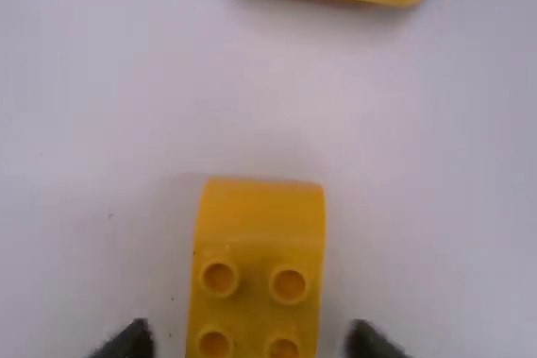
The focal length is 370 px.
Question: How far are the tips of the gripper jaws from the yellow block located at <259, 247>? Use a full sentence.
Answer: Right now, the yellow block located at <259, 247> is 1.1 inches from the gripper tips.

